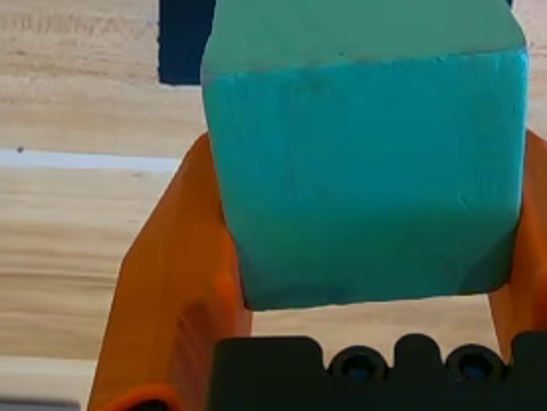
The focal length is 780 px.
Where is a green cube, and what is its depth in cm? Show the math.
Location: (367, 126)
Edge pixels: (210, 137), (526, 110)
Apparent span = √((526 - 210)² + (137 - 110)²) = 317 px
Real span ≈ 4.1 cm
Distance from the camera = focal length × real span / apparent span = 780 × 4.1 / 317 = 10.1 cm
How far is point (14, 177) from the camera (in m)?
0.254
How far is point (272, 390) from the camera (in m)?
0.075
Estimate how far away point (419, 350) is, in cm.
8.6
